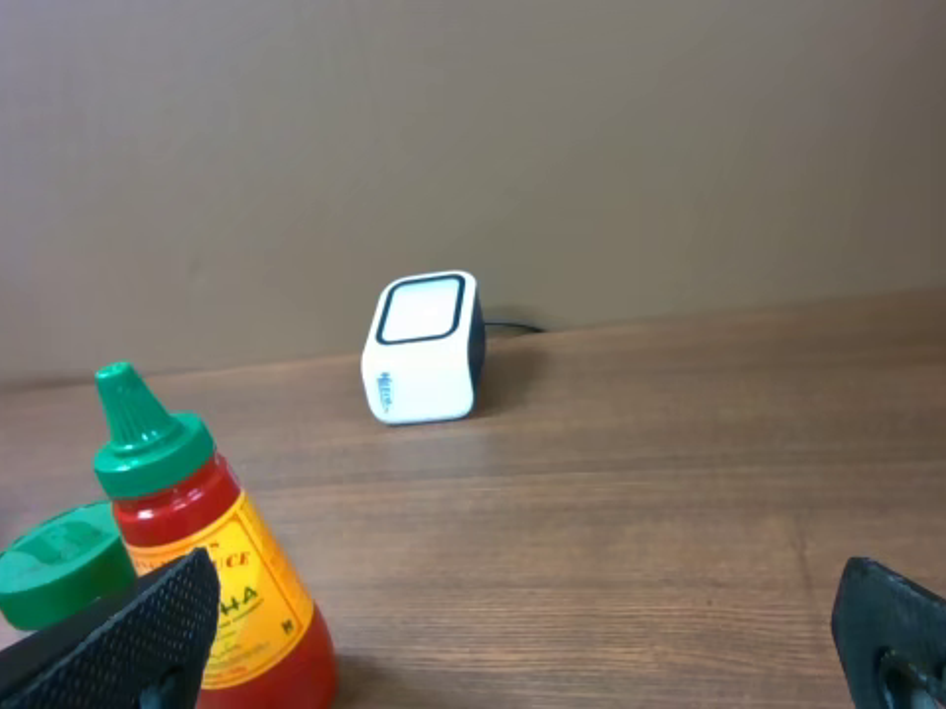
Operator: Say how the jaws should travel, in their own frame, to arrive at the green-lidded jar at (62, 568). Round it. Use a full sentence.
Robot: The fingertips will meet the green-lidded jar at (62, 568) after a gripper-frame move of 22cm to the left, 14cm down and 15cm forward.
